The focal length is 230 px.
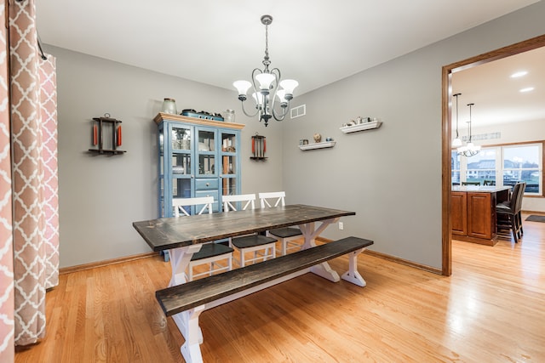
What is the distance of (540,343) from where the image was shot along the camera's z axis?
1.55 meters

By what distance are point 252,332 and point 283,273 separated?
46cm

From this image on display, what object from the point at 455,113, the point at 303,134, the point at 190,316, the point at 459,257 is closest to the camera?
the point at 190,316

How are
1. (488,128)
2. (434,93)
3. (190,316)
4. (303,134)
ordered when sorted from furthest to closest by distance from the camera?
(488,128), (303,134), (434,93), (190,316)

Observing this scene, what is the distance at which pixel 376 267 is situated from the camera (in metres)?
2.81

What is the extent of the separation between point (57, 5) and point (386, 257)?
169 inches

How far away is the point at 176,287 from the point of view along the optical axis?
1.51 m

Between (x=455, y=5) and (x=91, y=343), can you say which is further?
(x=455, y=5)

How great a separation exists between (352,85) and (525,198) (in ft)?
22.7

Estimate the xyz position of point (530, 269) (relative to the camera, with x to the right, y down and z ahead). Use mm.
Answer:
(3001, 1018, 2721)

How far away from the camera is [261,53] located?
111 inches

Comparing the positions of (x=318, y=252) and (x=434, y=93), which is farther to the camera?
(x=434, y=93)

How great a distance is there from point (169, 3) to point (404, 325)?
3192 mm

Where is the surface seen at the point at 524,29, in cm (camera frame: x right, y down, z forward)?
(221, -134, 206)

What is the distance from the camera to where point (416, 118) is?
9.07 ft

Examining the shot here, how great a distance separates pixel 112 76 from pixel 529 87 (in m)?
6.38

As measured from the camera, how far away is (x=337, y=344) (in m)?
1.55

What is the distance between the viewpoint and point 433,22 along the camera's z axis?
89.4 inches

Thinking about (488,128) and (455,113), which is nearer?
(455,113)

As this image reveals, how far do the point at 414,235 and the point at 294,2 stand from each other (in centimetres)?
277

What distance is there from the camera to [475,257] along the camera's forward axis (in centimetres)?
315

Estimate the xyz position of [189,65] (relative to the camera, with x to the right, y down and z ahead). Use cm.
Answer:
(-109, -154, 308)

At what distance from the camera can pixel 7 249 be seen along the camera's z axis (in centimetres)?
100
